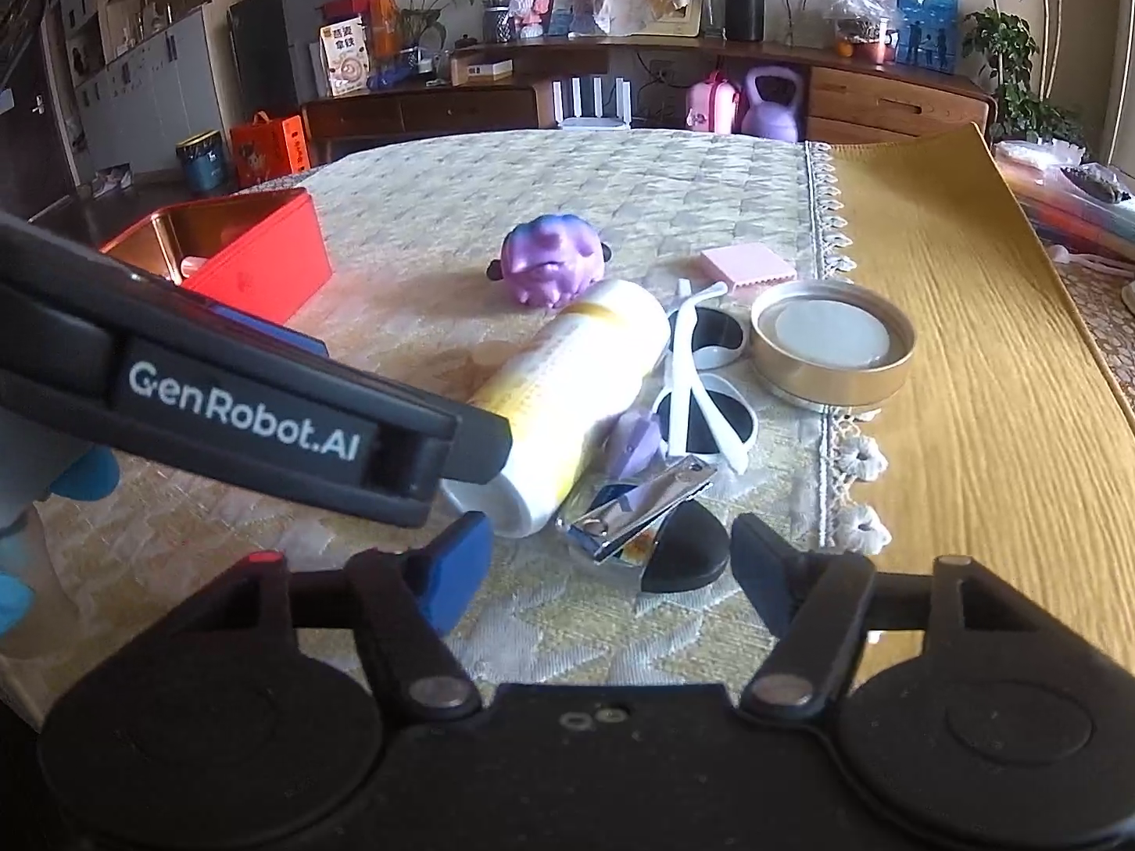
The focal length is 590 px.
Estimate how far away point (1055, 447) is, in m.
0.211
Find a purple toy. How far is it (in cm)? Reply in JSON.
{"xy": [553, 258], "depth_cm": 27.5}
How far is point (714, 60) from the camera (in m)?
1.675
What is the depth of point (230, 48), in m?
2.061
